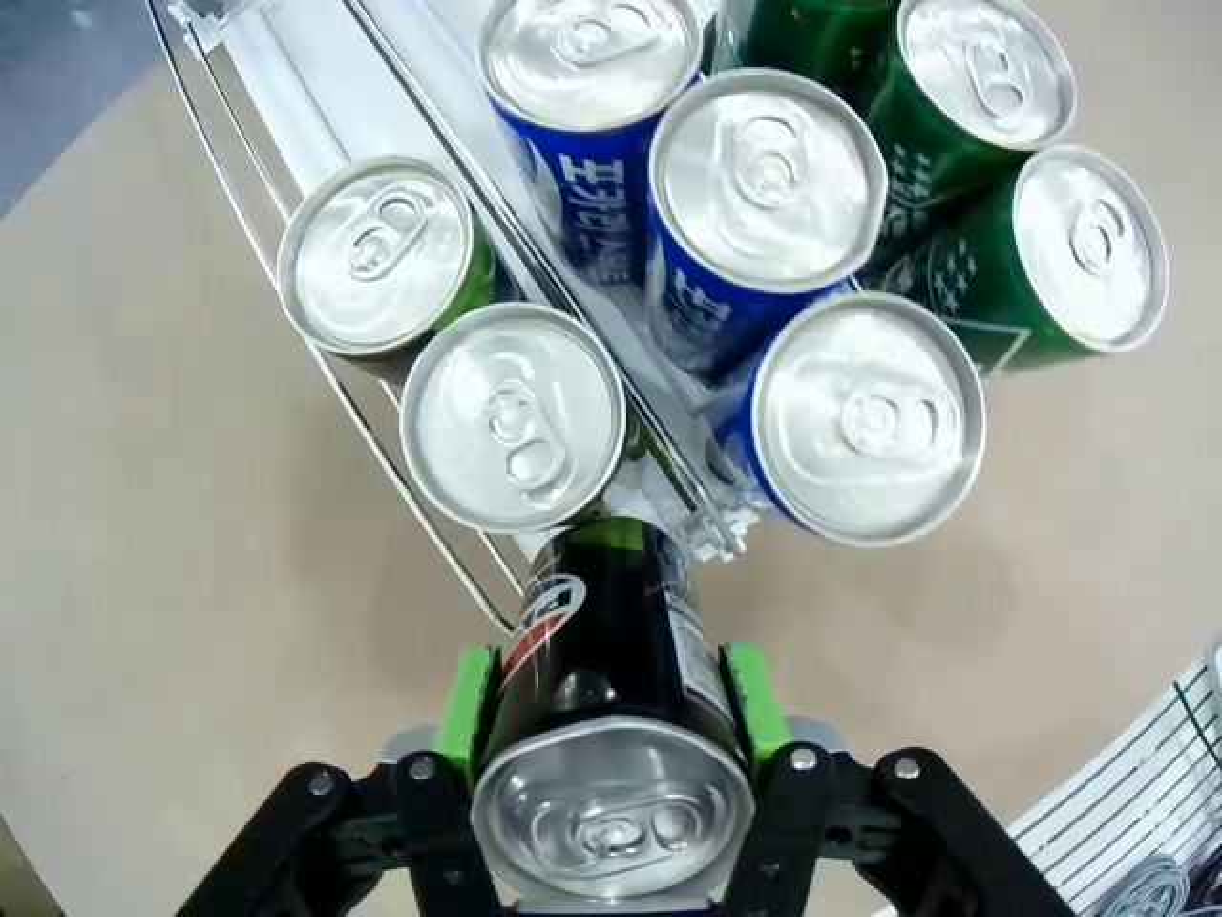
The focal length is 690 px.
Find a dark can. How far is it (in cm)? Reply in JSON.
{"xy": [613, 791], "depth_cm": 10.3}
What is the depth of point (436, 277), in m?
0.154
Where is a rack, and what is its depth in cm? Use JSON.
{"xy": [294, 86], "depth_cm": 27.5}
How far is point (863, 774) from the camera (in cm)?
10.3
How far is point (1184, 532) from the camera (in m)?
0.273
